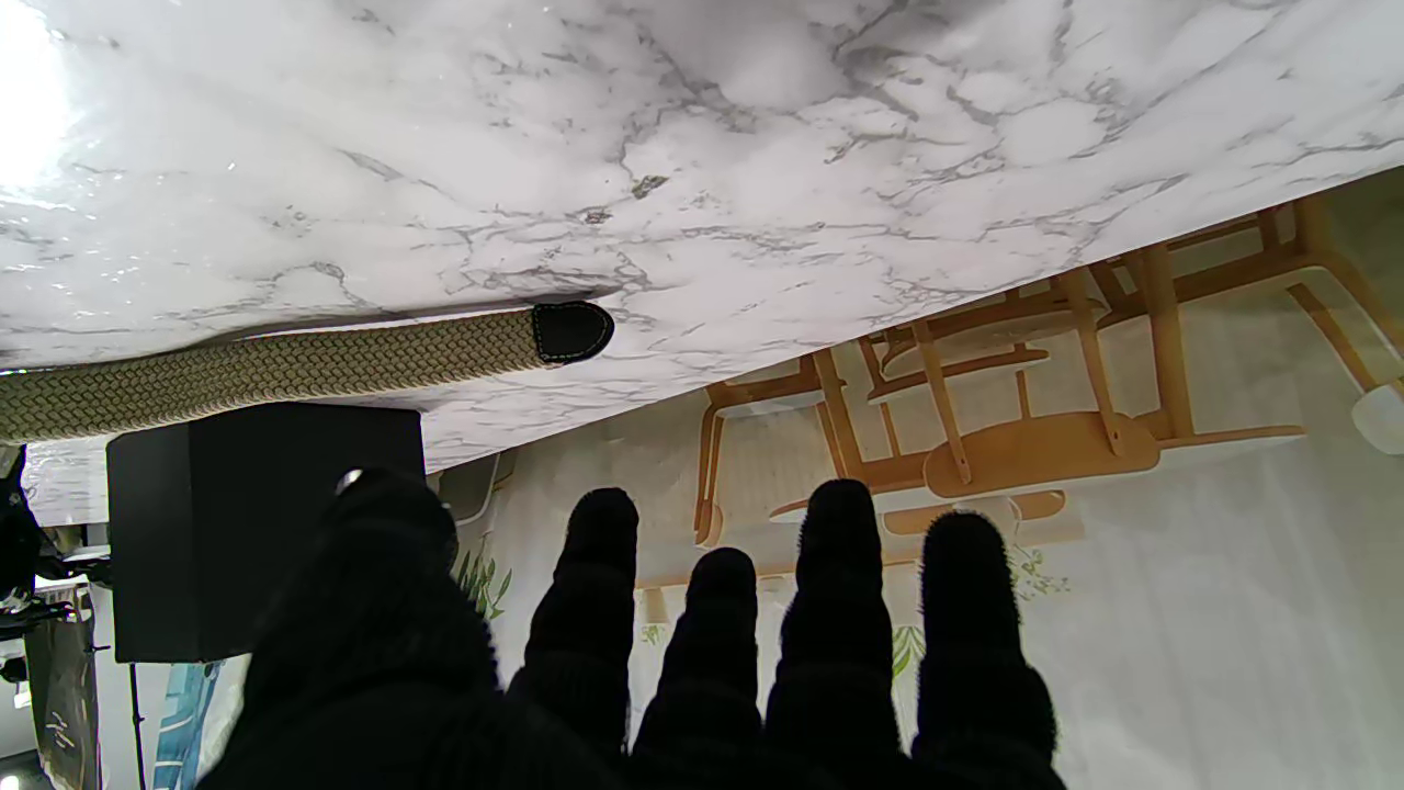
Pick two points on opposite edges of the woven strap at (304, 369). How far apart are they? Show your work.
Real span ≈ 2.8 cm
Opposite edges: (299, 334), (308, 397)
Span in the image = sqrt((308 - 299)^2 + (397 - 334)^2) = 64 px
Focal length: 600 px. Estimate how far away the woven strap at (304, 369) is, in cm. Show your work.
Distance = focal length * real span / span in the image = 600 * 2.8 / 64 = 26.2 cm
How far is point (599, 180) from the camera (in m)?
0.191
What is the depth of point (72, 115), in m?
0.131
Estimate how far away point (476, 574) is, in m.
0.825
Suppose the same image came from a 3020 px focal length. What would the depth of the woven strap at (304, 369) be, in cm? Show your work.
Distance = focal length * real span / span in the image = 3020 * 2.8 / 64 = 132.1 cm
